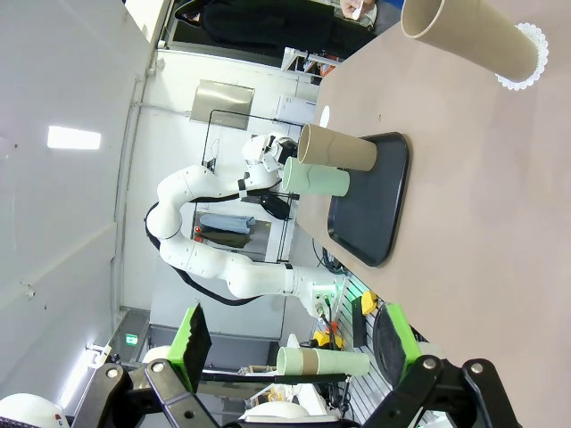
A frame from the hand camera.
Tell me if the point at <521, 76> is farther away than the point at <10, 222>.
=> No.
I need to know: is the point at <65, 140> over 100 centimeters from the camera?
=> Yes.
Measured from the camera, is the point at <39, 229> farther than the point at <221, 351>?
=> No.
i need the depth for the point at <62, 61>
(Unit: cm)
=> The camera is separated from the point at <62, 61> by 201 centimeters.
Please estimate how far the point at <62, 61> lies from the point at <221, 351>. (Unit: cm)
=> The Euclidean distance from the point at <62, 61> to the point at <221, 351> measures 445 centimeters.
